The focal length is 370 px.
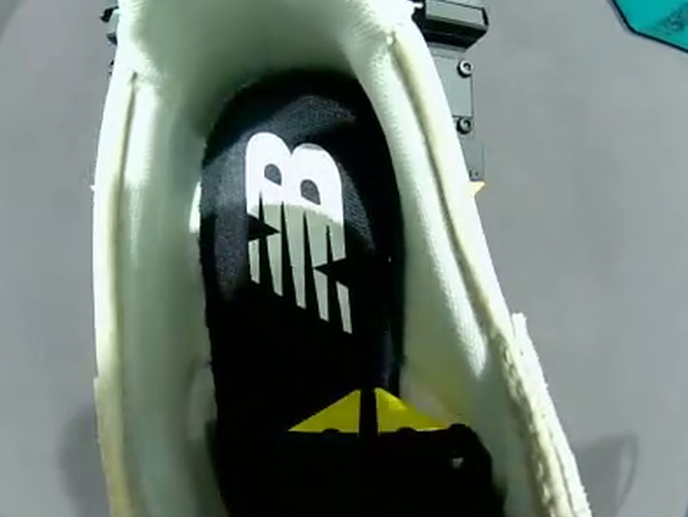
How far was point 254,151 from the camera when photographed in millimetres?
102

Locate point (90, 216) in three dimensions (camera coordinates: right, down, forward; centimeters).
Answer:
(-11.9, -1.9, 14.4)

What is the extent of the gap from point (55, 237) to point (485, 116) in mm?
221

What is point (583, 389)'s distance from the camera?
0.514ft

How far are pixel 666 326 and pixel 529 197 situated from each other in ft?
0.441

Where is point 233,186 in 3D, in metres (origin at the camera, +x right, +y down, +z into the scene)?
(-0.032, -0.020, 0.102)

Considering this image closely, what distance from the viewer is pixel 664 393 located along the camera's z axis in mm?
162

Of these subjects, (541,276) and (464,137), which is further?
(541,276)

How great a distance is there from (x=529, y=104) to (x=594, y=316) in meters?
0.118

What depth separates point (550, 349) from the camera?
15.7 cm

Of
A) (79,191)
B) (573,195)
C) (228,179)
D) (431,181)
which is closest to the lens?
(431,181)

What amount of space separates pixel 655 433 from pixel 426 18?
0.885 feet

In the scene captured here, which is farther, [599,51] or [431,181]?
[599,51]

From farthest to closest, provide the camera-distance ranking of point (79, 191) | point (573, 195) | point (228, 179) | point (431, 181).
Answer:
point (573, 195) → point (79, 191) → point (228, 179) → point (431, 181)

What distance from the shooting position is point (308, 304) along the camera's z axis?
0.106 metres

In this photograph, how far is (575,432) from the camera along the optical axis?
15.4 centimetres

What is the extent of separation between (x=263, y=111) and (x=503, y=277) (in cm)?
12.3

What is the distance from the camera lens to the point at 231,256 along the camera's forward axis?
103 mm

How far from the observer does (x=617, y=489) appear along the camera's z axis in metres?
0.153

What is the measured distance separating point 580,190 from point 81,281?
25.3 centimetres

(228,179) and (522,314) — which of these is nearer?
(228,179)

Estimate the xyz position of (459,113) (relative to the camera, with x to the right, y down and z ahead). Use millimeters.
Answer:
(37, -47, 109)

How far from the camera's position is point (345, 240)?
0.348 ft
